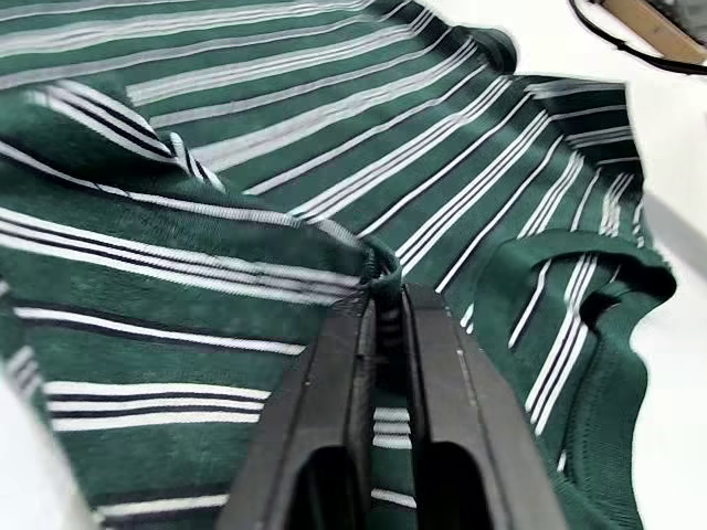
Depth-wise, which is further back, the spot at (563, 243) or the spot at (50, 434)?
spot at (563, 243)
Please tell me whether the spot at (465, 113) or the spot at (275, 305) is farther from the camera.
spot at (465, 113)
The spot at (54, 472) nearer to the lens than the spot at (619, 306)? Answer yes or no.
Yes
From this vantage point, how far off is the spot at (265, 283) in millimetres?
101
